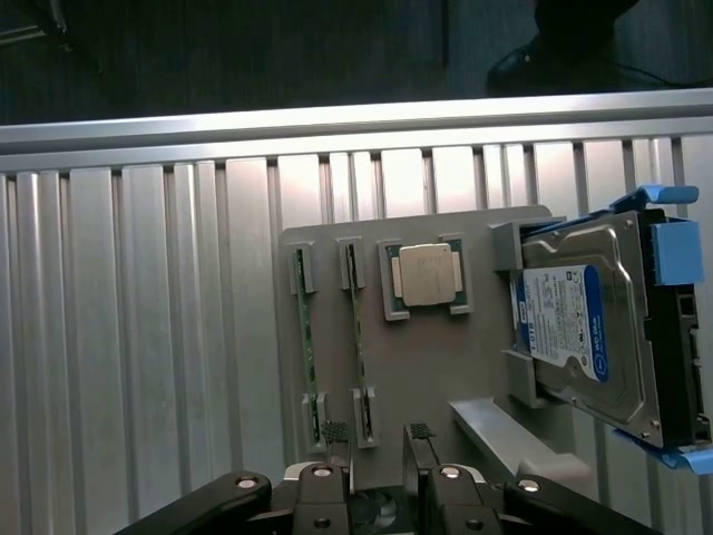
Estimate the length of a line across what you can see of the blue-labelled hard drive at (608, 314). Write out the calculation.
Real span: about 10.5 cm
Endpoints: (604, 209), (613, 426)
Apparent span = sqrt((613 - 604)^2 + (426 - 209)^2) = 217 px
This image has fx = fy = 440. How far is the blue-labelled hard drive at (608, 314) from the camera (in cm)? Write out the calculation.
Depth = focal length * real span / apparent span = 440 * 10.5 / 217 = 21.3 cm
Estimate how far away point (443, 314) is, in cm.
32.7
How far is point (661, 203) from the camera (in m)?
0.177
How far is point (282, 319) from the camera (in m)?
0.333
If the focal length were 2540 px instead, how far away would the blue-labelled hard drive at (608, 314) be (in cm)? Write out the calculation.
Depth = focal length * real span / apparent span = 2540 * 10.5 / 217 = 122.9 cm
